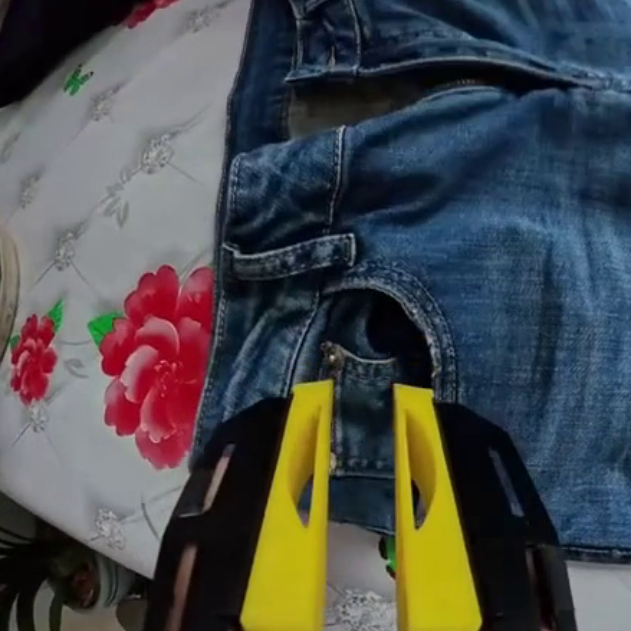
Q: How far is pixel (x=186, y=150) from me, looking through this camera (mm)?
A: 280 millimeters
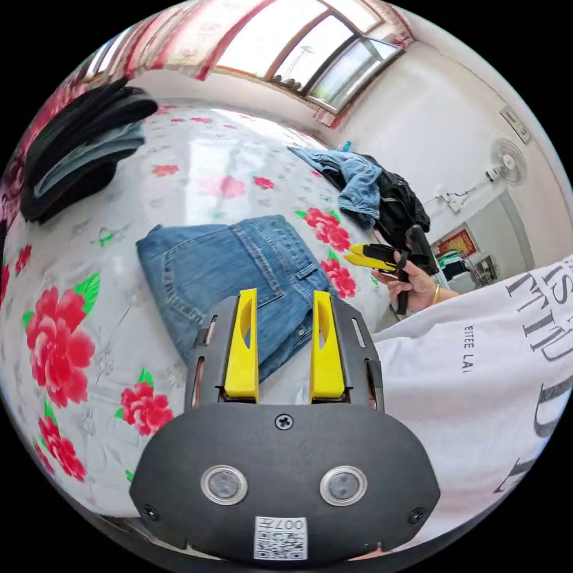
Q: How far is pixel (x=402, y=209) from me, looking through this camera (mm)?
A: 685 millimeters
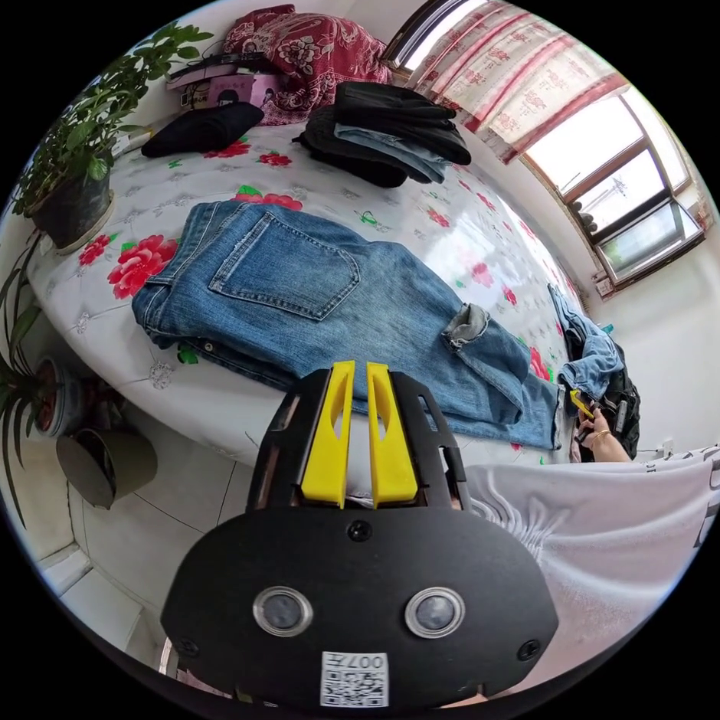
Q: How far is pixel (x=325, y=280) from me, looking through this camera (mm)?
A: 247 millimeters
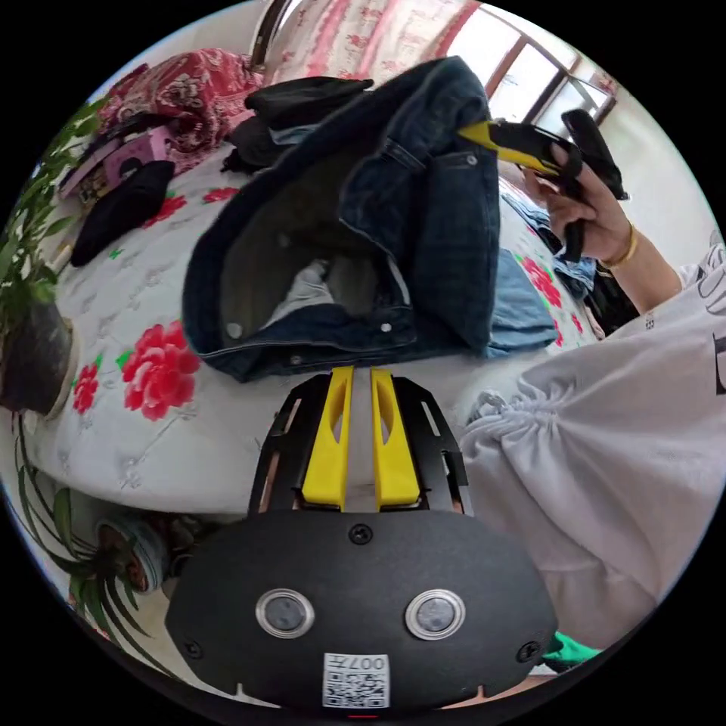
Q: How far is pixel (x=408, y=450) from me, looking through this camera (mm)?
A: 76 millimeters
